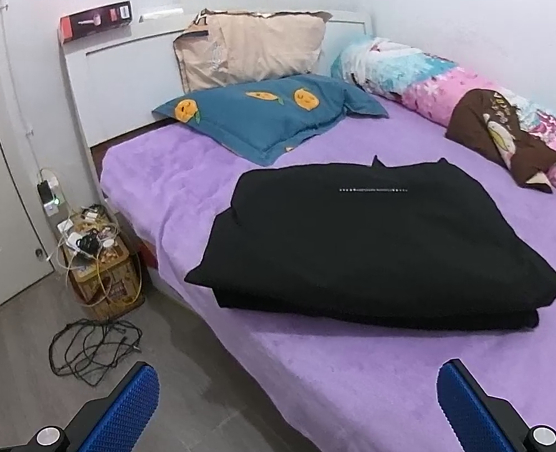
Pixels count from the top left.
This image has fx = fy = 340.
how far away is the beige pillow at (x=251, y=49) from the rolled pink quilt at (x=554, y=141)
I need it in cm. Round it. Answer in a sentence.

The distance from the rolled pink quilt at (x=554, y=141) to the beige pillow at (x=251, y=49) is 113 cm.

which of the point at (x=506, y=450) and the blue pillow at (x=273, y=115) does the camera see from farther away
Answer in a sentence.

Of the point at (x=506, y=450) and the blue pillow at (x=273, y=115), the one with the larger depth is the blue pillow at (x=273, y=115).

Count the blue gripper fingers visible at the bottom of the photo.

There are two blue gripper fingers.

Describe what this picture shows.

A folded black garment lies on a bed with a purple cover, with pillows and a colorful bundle of bedding behind it and a box covered in tangled cables on the floor to the left.

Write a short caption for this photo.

A gripper faces a bed where dark clothing has been laid out in a bedroom.

Camera-to-large black garment at (x=373, y=246) range in cm? Round it. Answer in a sentence.

From where the picture was taken, the large black garment at (x=373, y=246) is about 49 cm away.

